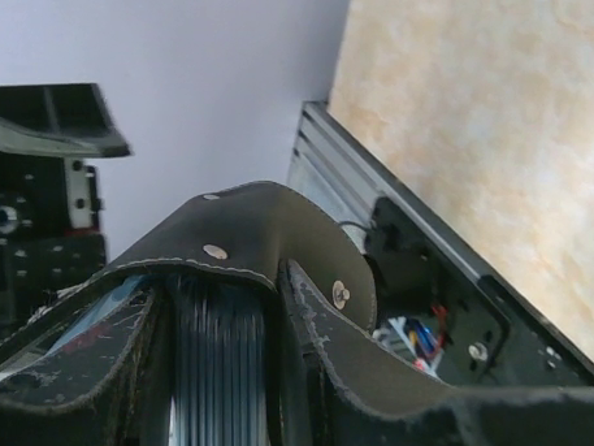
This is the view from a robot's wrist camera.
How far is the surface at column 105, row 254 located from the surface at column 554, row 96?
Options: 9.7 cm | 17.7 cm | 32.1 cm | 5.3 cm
32.1 cm
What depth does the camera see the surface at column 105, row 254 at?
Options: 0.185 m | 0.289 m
0.289 m
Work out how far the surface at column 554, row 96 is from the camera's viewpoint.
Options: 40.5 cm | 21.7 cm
40.5 cm
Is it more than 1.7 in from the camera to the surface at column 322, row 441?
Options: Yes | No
Yes
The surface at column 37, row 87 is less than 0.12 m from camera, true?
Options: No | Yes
No
